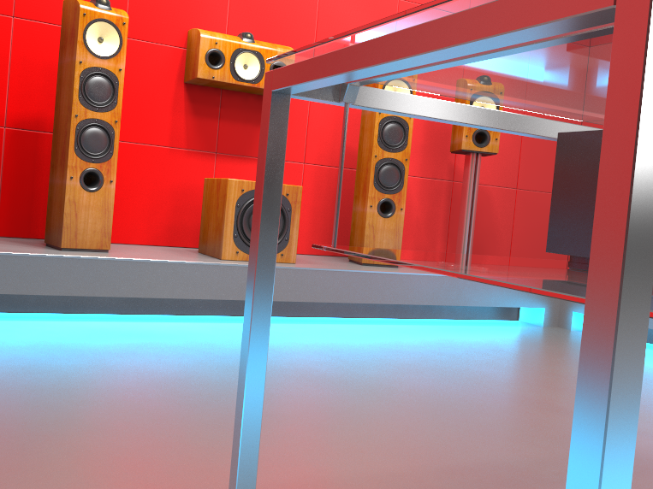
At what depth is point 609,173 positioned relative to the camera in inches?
16.1

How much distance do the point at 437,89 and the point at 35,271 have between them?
2.28 metres

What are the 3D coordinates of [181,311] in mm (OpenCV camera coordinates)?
(-626, 291, 3312)

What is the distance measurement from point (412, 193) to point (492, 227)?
2.11 feet

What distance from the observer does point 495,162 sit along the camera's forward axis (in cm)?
473

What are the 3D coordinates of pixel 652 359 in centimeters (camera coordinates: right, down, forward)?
(140, 50, 324)

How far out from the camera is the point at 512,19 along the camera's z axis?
1.61ft

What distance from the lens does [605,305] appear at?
41 centimetres

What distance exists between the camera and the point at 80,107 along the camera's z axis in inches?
121

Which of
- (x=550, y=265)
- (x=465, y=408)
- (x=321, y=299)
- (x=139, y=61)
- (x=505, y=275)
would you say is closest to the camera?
(x=505, y=275)

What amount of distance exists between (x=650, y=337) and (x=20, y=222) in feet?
10.1

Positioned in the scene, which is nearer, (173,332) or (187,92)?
(173,332)

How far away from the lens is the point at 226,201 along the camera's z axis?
3335 millimetres

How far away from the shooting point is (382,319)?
3.73 m

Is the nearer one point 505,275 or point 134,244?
point 505,275

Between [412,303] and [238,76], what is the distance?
1.39 meters

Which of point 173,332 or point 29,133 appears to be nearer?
point 173,332

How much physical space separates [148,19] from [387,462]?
282 cm

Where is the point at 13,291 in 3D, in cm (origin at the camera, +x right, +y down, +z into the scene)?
(-115, 17, 282)

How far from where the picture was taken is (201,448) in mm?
1595

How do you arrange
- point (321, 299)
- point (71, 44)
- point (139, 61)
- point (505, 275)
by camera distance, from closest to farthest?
point (505, 275)
point (71, 44)
point (321, 299)
point (139, 61)

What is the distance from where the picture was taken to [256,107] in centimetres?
400

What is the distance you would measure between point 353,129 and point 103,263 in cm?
181
